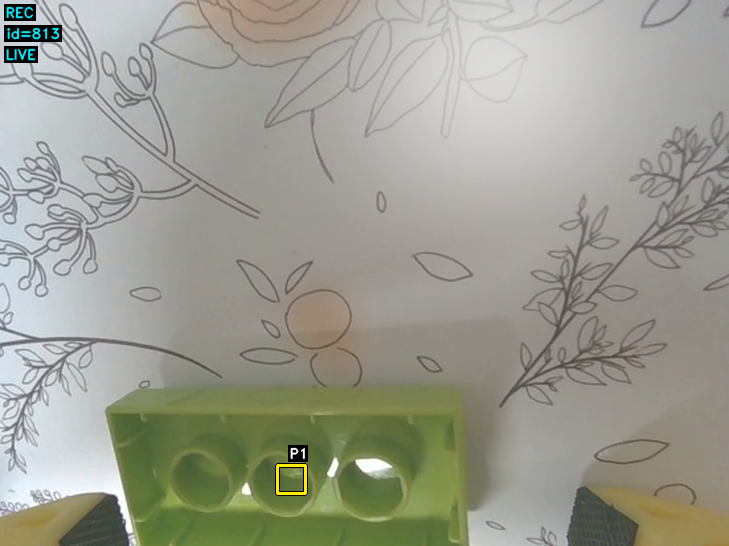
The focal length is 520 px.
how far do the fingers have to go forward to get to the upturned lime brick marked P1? 0.6 cm along the approach axis.
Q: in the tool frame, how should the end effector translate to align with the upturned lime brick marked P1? About 1.1 cm to the left and 0.2 cm up.
